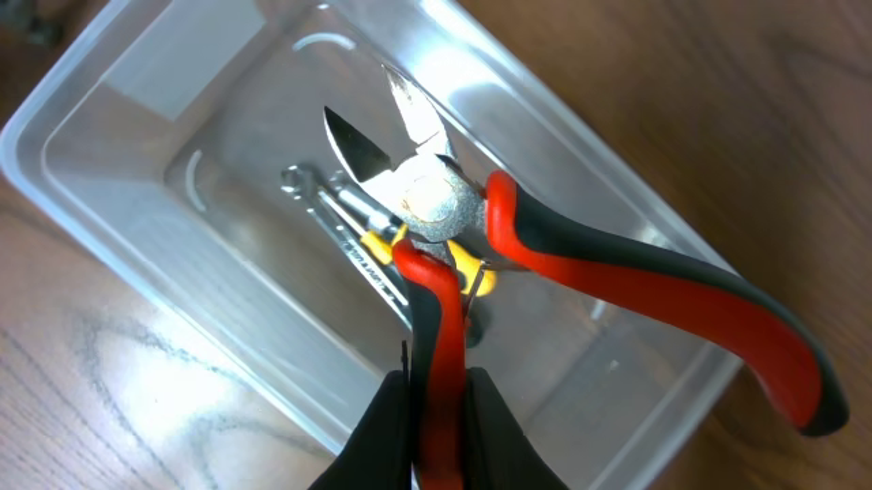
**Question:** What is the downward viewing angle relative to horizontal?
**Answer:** 84°.

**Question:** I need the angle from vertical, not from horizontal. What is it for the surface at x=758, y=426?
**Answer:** 90°.

